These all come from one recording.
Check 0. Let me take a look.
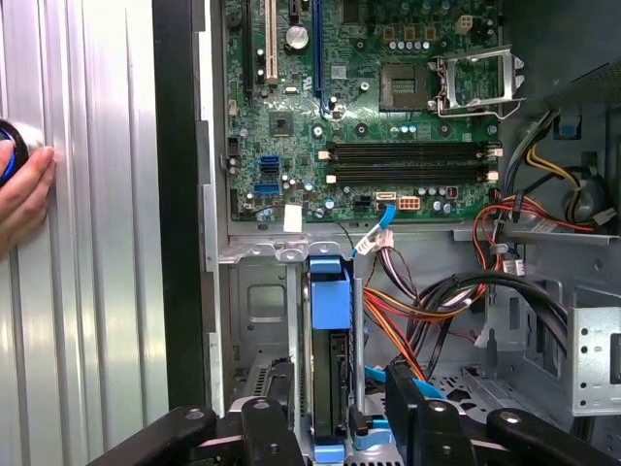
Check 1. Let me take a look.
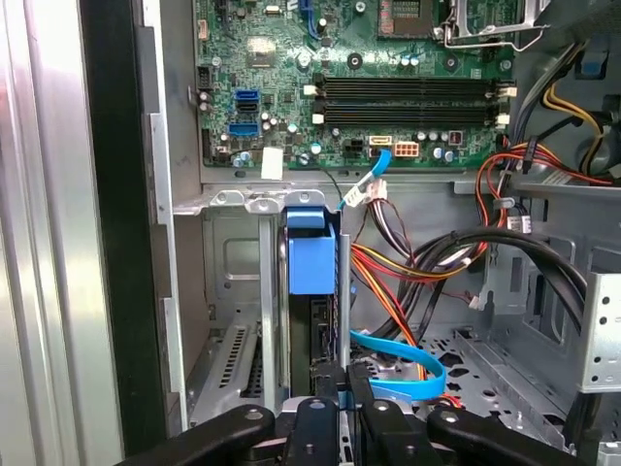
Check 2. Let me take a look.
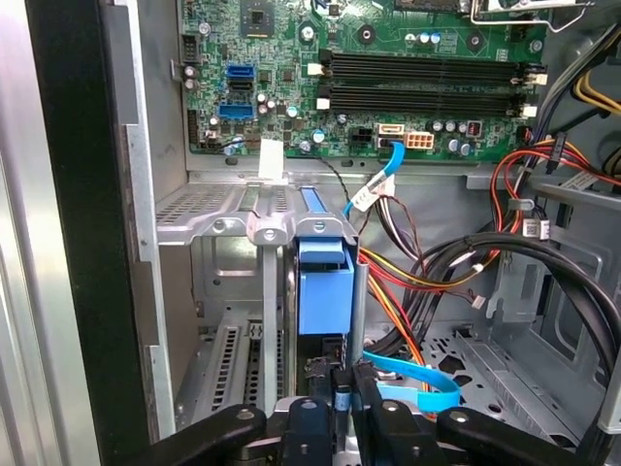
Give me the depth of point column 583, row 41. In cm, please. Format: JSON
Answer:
{"value_cm": 28.0}
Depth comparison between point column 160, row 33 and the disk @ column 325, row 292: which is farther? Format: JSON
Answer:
{"value": "point column 160, row 33"}
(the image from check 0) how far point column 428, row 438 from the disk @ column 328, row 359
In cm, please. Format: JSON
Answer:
{"value_cm": 12.7}
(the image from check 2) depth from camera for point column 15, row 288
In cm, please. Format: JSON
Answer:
{"value_cm": 30.6}
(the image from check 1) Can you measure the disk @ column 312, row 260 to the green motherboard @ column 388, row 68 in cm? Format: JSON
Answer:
{"value_cm": 19.4}
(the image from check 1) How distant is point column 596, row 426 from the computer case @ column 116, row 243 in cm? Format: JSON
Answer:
{"value_cm": 26.9}
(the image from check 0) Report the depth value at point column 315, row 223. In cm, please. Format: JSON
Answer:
{"value_cm": 34.9}
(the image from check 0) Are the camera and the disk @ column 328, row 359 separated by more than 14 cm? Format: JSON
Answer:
{"value": true}
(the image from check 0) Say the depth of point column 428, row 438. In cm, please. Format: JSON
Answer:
{"value_cm": 9.0}
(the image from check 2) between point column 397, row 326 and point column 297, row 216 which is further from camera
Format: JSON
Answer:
{"value": "point column 397, row 326"}
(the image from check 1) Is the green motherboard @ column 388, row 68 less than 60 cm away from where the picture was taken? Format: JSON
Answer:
{"value": true}
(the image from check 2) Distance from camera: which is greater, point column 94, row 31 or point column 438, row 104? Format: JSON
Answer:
{"value": "point column 438, row 104"}
